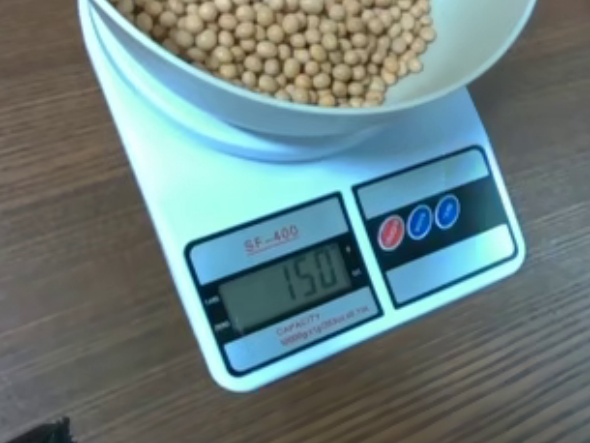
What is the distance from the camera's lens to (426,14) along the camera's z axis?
0.870ft

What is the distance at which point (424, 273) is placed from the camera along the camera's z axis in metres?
0.270

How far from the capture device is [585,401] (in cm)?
28.7

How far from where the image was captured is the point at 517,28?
0.202 meters

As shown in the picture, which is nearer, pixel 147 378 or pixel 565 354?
pixel 147 378

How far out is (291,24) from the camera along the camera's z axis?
23.4 cm

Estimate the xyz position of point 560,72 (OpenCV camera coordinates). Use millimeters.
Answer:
(145, -82, 328)

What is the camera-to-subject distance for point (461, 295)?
0.274 m

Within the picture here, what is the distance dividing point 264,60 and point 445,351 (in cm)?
15.0

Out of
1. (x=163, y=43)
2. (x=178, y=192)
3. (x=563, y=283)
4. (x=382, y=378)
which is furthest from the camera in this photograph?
(x=563, y=283)

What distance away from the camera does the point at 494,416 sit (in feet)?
0.910

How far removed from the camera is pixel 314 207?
0.860 ft

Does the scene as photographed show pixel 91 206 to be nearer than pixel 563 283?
Yes

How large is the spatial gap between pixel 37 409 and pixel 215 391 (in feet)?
0.213

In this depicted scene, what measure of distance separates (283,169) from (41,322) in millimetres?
110

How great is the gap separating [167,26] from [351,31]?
0.222 feet

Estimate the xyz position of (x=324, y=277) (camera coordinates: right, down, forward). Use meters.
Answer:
(0.013, 0.023, 0.260)

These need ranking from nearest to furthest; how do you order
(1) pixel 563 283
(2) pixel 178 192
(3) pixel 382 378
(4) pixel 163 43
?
(4) pixel 163 43 < (2) pixel 178 192 < (3) pixel 382 378 < (1) pixel 563 283

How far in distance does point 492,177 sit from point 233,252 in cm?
12.3

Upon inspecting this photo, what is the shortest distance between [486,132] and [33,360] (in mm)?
226

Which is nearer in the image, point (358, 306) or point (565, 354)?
point (358, 306)

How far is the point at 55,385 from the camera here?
0.251 m

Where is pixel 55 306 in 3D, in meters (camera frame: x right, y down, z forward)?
(-0.091, 0.033, 0.257)
